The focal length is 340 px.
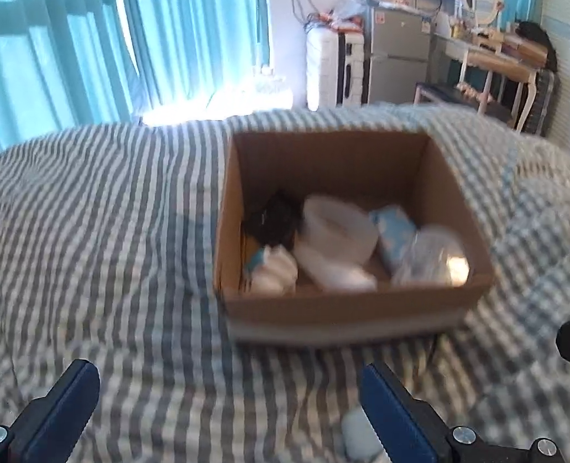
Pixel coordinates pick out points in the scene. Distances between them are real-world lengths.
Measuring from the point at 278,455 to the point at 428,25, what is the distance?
2.207 metres

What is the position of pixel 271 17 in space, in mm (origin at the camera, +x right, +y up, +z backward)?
(-26, 1408, -1917)

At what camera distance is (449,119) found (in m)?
0.469

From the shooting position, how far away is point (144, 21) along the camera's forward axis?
181.2cm

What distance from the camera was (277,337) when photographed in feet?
0.853

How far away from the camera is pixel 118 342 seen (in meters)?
0.275

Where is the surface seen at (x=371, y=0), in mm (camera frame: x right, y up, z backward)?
(584, 1404, -1673)

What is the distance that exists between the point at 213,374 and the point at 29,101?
115.2 centimetres

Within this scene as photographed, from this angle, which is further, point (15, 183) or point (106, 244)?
point (15, 183)

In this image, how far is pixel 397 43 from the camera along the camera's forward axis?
1718 mm

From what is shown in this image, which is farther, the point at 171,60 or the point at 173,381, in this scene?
the point at 171,60

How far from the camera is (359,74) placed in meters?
1.809

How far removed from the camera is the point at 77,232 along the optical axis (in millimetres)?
357

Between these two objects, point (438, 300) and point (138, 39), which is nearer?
point (438, 300)

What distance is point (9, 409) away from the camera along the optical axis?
20.0cm

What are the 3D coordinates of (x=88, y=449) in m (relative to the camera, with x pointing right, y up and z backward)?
(-0.143, -0.163, -0.185)

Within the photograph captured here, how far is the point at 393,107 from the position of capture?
0.578m

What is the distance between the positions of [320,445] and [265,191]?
271mm

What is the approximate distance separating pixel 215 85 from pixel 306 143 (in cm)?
218.1

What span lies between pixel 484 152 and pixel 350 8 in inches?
72.70

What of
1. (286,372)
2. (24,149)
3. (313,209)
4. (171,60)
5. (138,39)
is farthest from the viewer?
(171,60)

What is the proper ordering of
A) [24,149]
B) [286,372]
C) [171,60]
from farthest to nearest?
[171,60], [24,149], [286,372]

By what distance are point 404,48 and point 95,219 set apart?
1996mm
